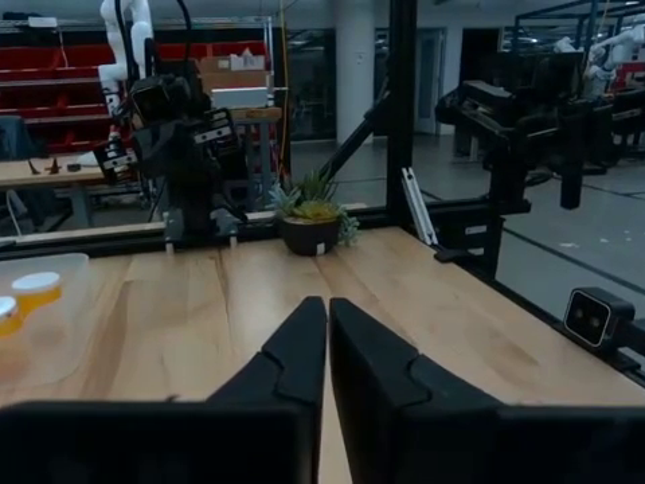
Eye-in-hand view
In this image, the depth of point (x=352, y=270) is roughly 62.5 centimeters.
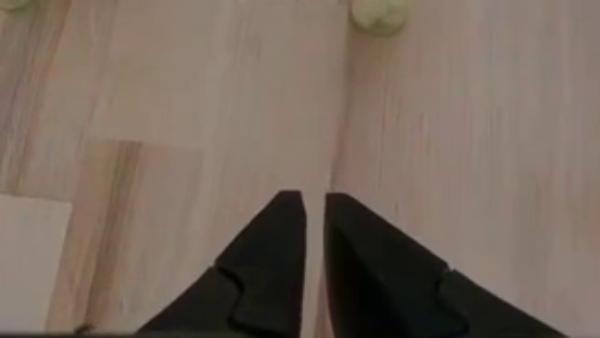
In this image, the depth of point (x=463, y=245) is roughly 21.4 centimeters.
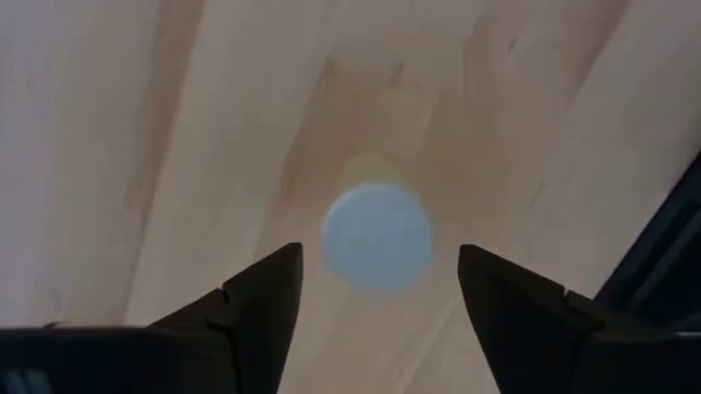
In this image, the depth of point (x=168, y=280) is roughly 16.2 centimeters.
